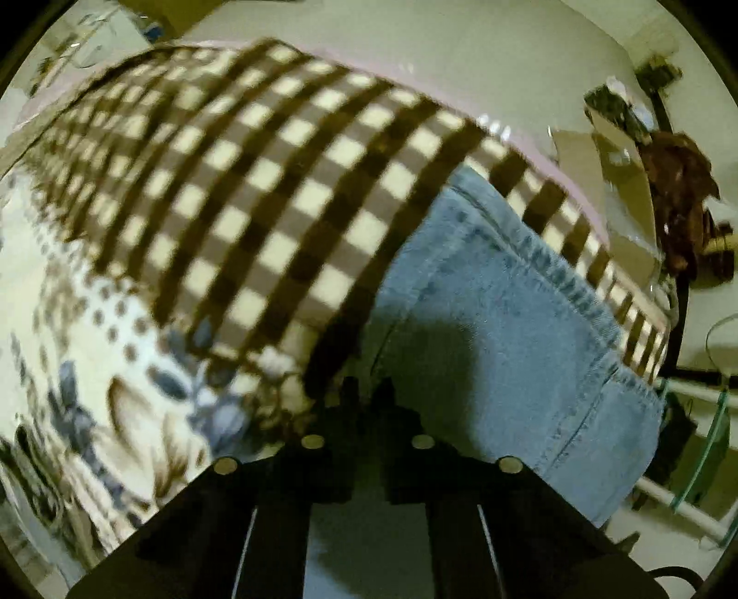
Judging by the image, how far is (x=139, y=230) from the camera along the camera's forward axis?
11.9 cm

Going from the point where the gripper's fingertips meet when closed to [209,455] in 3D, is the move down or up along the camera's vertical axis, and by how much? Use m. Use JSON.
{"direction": "down", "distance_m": 0.038}

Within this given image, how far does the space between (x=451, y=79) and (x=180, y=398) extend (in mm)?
801

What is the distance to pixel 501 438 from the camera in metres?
0.148

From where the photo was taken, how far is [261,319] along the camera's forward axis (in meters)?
0.125

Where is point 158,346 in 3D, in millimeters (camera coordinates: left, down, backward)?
(111, 17, -119)

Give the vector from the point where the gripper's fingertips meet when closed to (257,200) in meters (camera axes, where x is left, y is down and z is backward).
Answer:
(0.057, -0.094, 0.003)

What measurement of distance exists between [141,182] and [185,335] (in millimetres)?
105

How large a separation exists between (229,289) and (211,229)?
3.4 cm

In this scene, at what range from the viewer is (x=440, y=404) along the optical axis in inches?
5.59

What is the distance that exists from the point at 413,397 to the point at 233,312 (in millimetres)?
99

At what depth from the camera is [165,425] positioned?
0.118m

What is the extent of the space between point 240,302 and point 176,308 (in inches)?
1.47

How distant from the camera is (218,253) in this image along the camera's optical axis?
12.3cm

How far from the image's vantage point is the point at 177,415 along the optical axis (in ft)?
0.390

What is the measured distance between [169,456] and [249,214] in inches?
5.62

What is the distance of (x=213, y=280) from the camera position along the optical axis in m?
0.123

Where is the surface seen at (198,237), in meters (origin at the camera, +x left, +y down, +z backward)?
(0.087, -0.040, -0.122)

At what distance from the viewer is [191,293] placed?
12.2cm

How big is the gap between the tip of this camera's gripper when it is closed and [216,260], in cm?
9.9

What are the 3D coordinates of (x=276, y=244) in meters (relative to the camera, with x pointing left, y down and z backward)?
(0.043, -0.033, -0.126)
